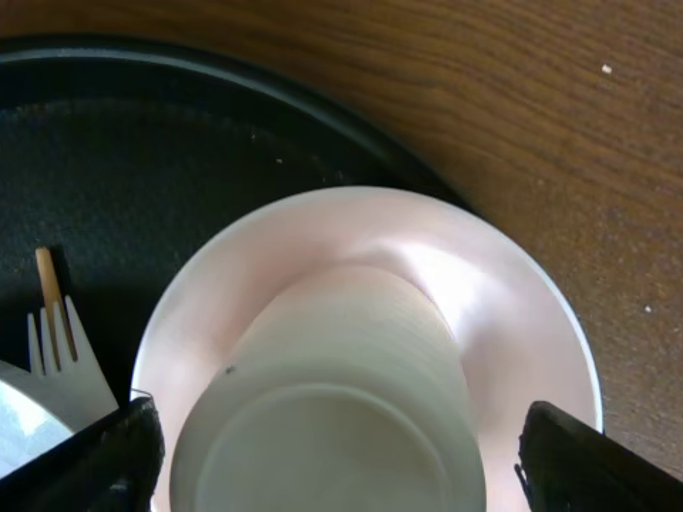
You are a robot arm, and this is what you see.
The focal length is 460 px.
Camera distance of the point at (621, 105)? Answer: The point at (621, 105) appears at a camera distance of 6.5 in.
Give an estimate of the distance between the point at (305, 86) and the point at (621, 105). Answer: The direct distance between the point at (305, 86) and the point at (621, 105) works out to 4.4 in.
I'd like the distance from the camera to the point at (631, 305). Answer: The distance between the lens and the point at (631, 305) is 6.5 in.
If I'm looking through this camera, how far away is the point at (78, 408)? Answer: The point at (78, 408) is at a depth of 6.1 in.
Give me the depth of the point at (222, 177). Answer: Measured from the camera, the point at (222, 177) is 6.6 in away.
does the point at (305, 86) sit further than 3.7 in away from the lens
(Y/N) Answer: Y
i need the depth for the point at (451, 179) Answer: The estimated depth of the point at (451, 179) from the camera is 6.6 in.
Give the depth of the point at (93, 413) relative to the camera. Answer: Looking through the camera, the point at (93, 413) is about 6.2 in away.
